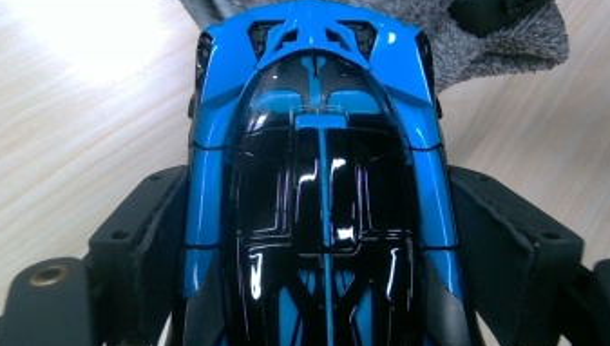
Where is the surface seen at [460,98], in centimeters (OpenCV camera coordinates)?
(10.4, -5.0, 27.1)

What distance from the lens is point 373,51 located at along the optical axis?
10.3 centimetres

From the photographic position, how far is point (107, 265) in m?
0.062

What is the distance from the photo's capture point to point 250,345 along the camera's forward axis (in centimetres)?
6.7

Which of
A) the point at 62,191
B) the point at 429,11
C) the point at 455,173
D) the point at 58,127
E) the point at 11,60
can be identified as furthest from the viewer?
the point at 11,60

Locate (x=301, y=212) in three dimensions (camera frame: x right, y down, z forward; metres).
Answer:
(-0.001, 0.007, 0.074)

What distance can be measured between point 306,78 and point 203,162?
0.102 ft

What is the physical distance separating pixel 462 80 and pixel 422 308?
142mm

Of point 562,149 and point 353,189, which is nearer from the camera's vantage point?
point 353,189

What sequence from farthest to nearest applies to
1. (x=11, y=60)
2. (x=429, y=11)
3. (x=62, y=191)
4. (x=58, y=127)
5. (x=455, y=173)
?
(x=11, y=60) → (x=58, y=127) → (x=62, y=191) → (x=429, y=11) → (x=455, y=173)

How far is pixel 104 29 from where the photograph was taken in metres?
0.274

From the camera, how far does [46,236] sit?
190mm

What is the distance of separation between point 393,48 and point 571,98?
0.241 m

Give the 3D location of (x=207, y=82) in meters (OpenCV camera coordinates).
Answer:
(-0.024, -0.022, 0.093)

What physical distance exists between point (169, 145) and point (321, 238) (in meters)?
0.178

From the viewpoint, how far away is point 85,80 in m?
0.247

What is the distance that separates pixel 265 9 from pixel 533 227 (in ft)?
0.285

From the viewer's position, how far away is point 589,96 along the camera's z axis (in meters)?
0.284

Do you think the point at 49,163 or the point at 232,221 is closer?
the point at 232,221

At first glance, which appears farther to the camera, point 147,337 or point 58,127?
point 58,127

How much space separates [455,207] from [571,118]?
0.238 m

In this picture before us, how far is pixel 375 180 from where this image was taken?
8.0 centimetres

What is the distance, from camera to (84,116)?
231mm
